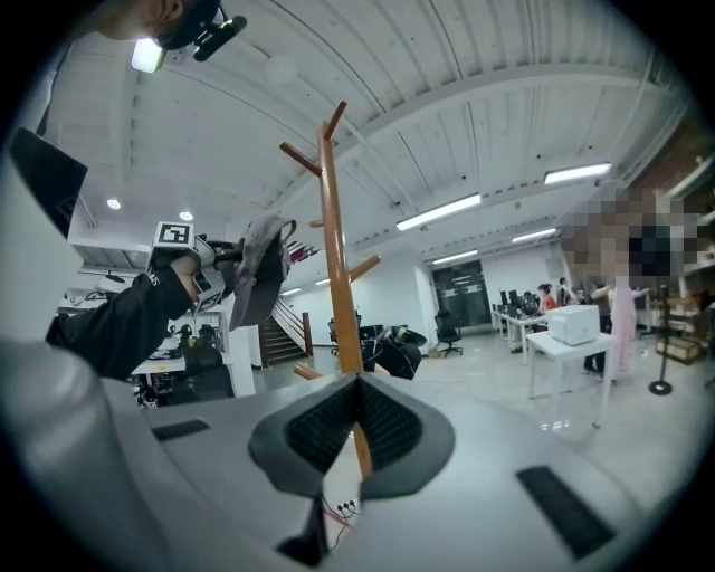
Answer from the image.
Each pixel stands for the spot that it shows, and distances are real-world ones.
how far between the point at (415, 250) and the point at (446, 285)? 1.57m
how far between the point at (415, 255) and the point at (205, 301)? 4.42m
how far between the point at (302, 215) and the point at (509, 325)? 4.45m
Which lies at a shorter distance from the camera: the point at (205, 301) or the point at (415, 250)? the point at (205, 301)
